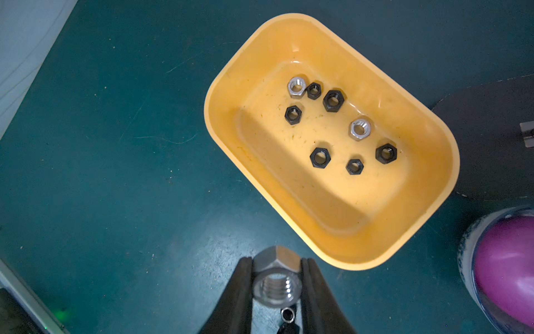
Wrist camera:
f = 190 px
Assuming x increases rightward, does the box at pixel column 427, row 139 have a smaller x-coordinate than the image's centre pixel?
No
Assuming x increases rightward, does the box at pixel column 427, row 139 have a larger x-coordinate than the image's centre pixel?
Yes
